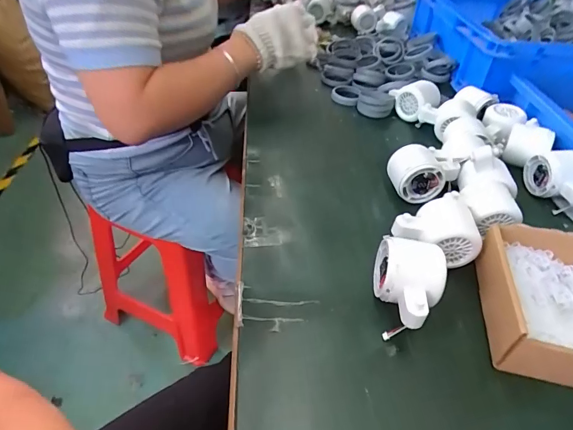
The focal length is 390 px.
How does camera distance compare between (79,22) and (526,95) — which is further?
(526,95)

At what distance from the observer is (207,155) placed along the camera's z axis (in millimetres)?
761

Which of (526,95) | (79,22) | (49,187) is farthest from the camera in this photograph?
(49,187)

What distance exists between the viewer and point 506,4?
35.65 inches

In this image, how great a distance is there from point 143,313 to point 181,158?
0.535 m

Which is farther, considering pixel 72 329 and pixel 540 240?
pixel 72 329

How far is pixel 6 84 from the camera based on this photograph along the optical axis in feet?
5.822

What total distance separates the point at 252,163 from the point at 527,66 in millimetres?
498

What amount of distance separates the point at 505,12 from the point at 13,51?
69.00 inches

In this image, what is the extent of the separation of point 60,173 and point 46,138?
7.5cm

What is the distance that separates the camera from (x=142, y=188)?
27.42 inches

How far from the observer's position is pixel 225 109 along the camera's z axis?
2.570ft

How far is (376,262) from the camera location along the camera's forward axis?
37.1 centimetres

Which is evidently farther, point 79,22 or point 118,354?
point 118,354

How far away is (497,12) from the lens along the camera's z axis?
0.917 metres

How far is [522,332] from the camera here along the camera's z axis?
288 mm

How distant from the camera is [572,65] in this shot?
0.645 m

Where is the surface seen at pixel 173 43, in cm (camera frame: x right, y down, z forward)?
(-16.6, -25.0, 57.3)

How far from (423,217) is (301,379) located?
20.5 centimetres

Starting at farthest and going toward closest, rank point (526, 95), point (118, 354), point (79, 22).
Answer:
point (118, 354)
point (526, 95)
point (79, 22)

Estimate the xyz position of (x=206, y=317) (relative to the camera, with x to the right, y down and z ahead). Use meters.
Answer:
(-0.217, 0.279, 1.064)

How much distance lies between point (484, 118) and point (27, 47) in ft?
5.448

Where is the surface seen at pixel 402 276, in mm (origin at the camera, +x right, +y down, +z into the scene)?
(99, 52, 330)
